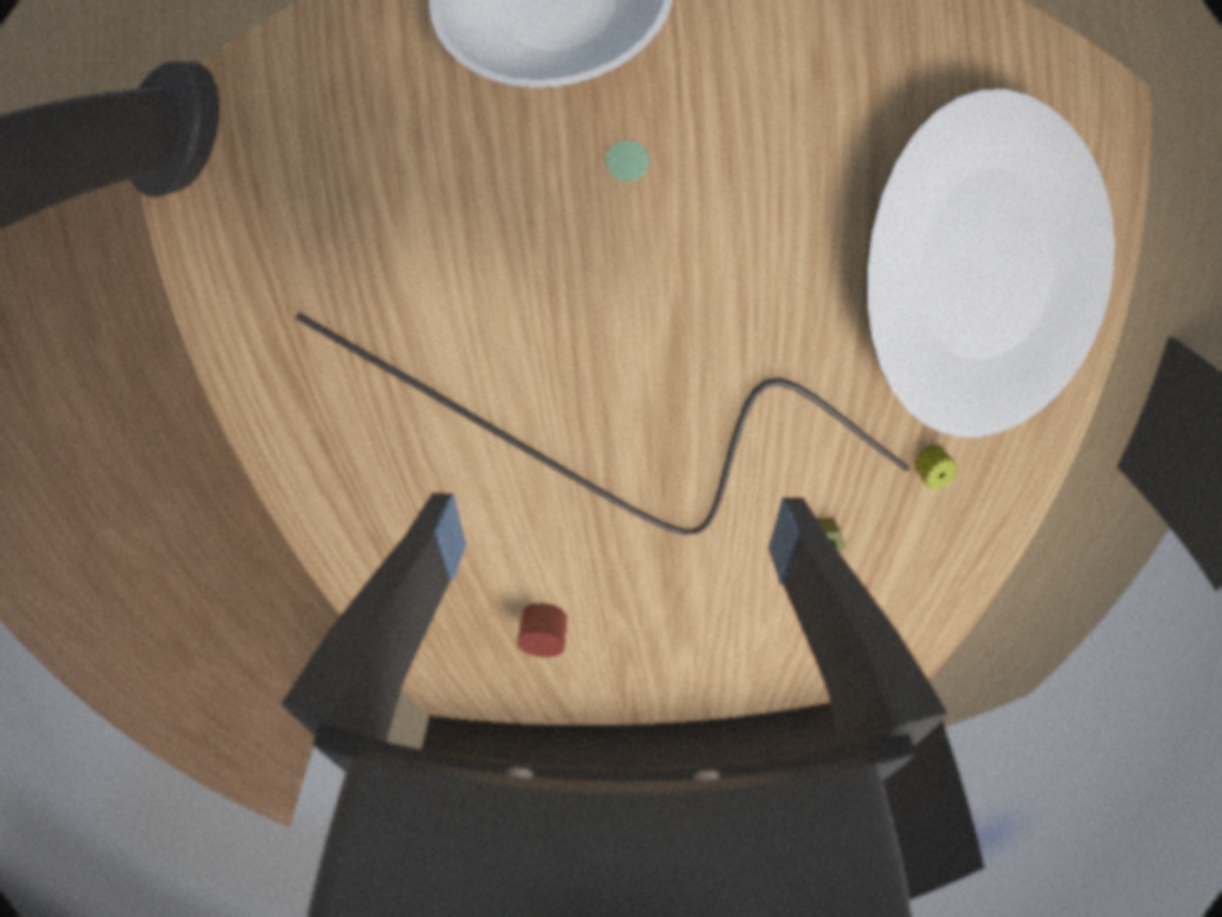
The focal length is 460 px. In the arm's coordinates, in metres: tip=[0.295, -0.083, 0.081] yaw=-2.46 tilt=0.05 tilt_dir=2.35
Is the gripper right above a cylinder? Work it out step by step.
Cylinder: at (543, 629)
Going straight down, the gripper lands at: (618, 365)
Error right in the image ≈ -0.058 m
Error up in the image ≈ -0.218 m
Image right, in the arm's axes = (cos(yaw), sin(yaw)) = (cos(-2.46), sin(-2.46)) = (-0.777, -0.630)
Image up, in the arm's axes = (-sin(yaw), cos(yaw)) = (0.630, -0.777)
Move = error right * image right + error up * image up = -0.058 * (-0.777, -0.630) + (-0.218) * (0.630, -0.777) = (-0.092, 0.206) m
New position = tip + move = (0.295, -0.083) + (-0.092, 0.206) = (0.203, 0.123) m
Distance to move = sqrt((-0.092)^2 + 0.206^2) = 0.226 m
Lined up (within 0.02 m)? 0.226 >= 0.02, so no
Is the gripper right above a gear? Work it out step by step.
Gear: at (934, 467)
Going straight down, the gripper lands at: (618, 365)
Error right in the image ≈ 0.218 m
Error up in the image ≈ -0.053 m
Image right, in the arm's axes = (cos(yaw), sin(yaw)) = (cos(-2.46), sin(-2.46)) = (-0.777, -0.630)
Image up, in the arm's axes = (-sin(yaw), cos(yaw)) = (0.630, -0.777)
Move = error right * image right + error up * image up = 0.218 * (-0.777, -0.630) + (-0.053) * (0.630, -0.777) = (-0.203, -0.096) m
New position = tip + move = (0.295, -0.083) + (-0.203, -0.096) = (0.092, -0.179) m
Distance to move = sqrt((-0.203)^2 + (-0.096)^2) = 0.225 m
Lined up (within 0.02 m)? 0.225 >= 0.02, so no
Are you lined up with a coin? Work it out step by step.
Coin: at (627, 161)
Going straight down, the gripper lands at: (618, 365)
Error right in the image ≈ 0.003 m
Error up in the image ≈ 0.110 m
Image right, in the arm's axes = (cos(yaw), sin(yaw)) = (cos(-2.46), sin(-2.46)) = (-0.777, -0.630)
Image up, in the arm's axes = (-sin(yaw), cos(yaw)) = (0.630, -0.777)
Move = error right * image right + error up * image up = 0.003 * (-0.777, -0.630) + 0.110 * (0.630, -0.777) = (0.067, -0.087) m
New position = tip + move = (0.295, -0.083) + (0.067, -0.087) = (0.362, -0.170) m
Distance to move = sqrt(0.067^2 + (-0.087)^2) = 0.110 m
Lined up (within 0.02 m)? 0.110 >= 0.02, so no
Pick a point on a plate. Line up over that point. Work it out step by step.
Plate: at (990, 264)
Going straight down, the gripper lands at: (618, 365)
Error right in the image ≈ 0.223 m
Error up in the image ≈ 0.087 m
Image right, in the arm's axes = (cos(yaw), sin(yaw)) = (cos(-2.46), sin(-2.46)) = (-0.777, -0.630)
Image up, in the arm's axes = (-sin(yaw), cos(yaw)) = (0.630, -0.777)
Move = error right * image right + error up * image up = 0.223 * (-0.777, -0.630) + 0.087 * (0.630, -0.777) = (-0.118, -0.208) m
New position = tip + move = (0.295, -0.083) + (-0.118, -0.208) = (0.177, -0.291) m
Distance to move = sqrt((-0.118)^2 + (-0.208)^2) = 0.239 m
Lined up before the move (within 0.02 m)? 0.239 >= 0.02, so no
